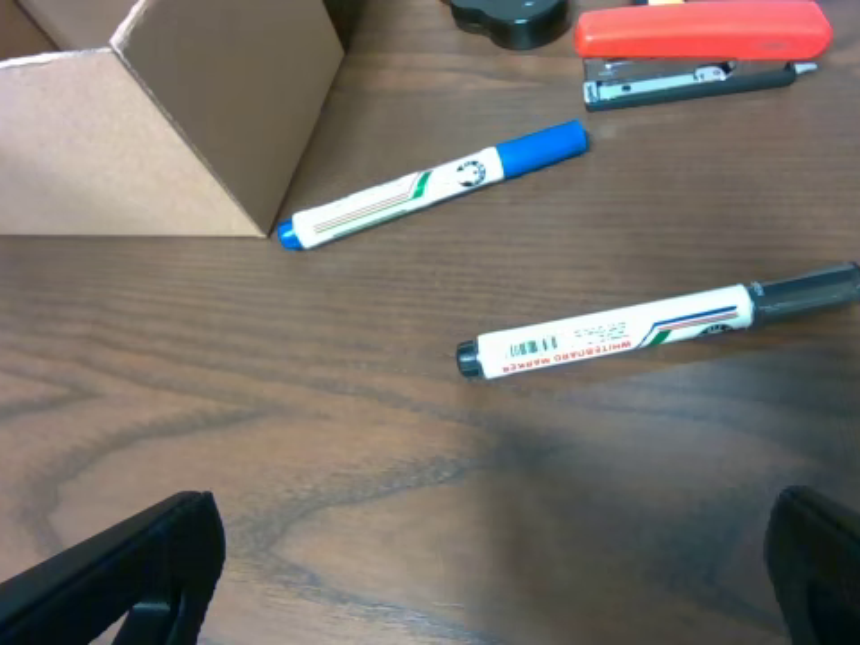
Scanning sideways across the image, starting from which edge, right or left, would the red stapler turn up later?
left
If the hand sits mid-frame, which side of it, right or left, has less room to spare because of the red stapler?
right
